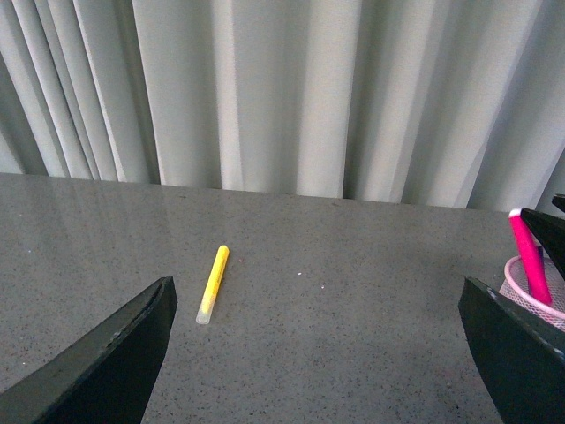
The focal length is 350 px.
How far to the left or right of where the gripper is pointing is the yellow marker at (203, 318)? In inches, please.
4.0 in left.

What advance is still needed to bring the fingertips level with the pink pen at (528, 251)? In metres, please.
0.202 m.

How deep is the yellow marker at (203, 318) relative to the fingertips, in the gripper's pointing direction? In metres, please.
0.218 m.

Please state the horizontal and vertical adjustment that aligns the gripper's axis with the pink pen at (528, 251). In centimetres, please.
23.3 cm right; 13.1 cm down.

